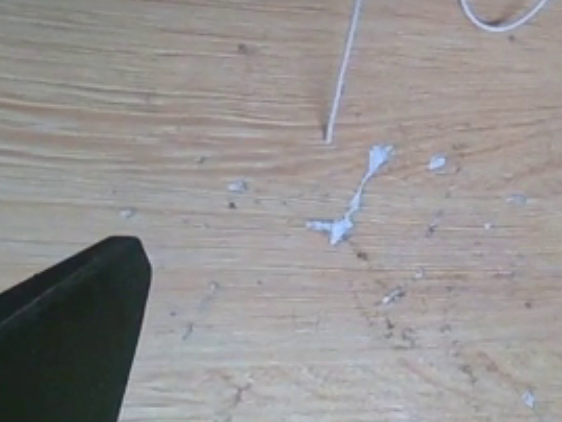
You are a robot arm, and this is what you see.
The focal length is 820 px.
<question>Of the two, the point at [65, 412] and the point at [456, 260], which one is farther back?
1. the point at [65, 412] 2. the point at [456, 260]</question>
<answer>2</answer>
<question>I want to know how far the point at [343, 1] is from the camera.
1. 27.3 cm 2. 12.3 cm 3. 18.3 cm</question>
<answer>1</answer>
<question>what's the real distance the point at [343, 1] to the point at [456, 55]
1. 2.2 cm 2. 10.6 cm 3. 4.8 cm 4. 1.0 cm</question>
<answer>3</answer>
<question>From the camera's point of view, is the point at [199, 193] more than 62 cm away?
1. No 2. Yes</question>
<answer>1</answer>
